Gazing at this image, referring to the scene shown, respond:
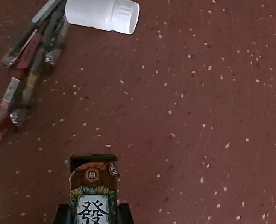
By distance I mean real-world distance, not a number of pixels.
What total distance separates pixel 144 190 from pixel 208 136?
7.7 cm

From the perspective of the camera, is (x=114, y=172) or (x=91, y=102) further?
(x=91, y=102)

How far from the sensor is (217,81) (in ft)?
0.69

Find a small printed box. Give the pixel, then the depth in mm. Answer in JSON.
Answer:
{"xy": [94, 213], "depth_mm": 109}

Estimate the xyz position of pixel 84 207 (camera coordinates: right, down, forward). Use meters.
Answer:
(-0.027, 0.048, 0.109)

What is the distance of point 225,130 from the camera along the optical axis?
0.21 meters

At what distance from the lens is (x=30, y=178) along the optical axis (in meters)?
0.21

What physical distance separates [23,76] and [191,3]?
18.9cm

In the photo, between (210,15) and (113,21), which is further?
(210,15)

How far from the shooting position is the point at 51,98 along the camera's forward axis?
215 mm

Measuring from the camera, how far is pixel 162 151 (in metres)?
0.21

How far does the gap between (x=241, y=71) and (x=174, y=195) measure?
134 millimetres

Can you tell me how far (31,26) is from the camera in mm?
221

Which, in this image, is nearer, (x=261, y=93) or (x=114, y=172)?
(x=114, y=172)

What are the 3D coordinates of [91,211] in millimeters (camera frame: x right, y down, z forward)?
(-23, 51, 109)

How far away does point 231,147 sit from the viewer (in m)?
0.20

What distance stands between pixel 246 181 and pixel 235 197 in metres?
0.02

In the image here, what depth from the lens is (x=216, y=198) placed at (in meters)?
0.20
